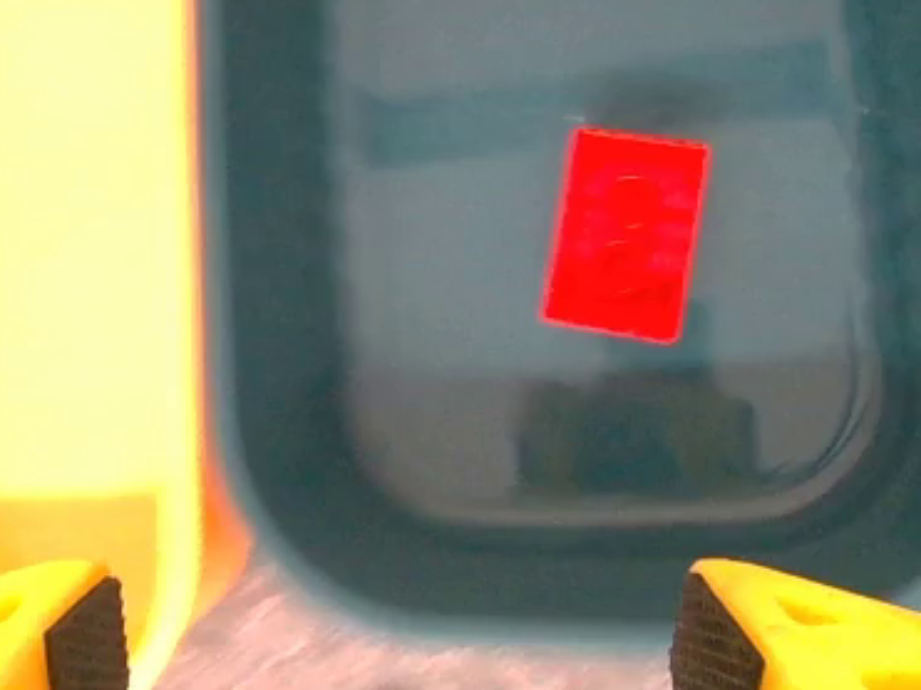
Give the pixel coordinates of the dark teal tub.
Answer:
(249, 150)
Still short of the red lego at pixel (629, 232) after the jaws advance 7 cm straight ahead? Write 1 for yes and 0 for no.
Answer:
1
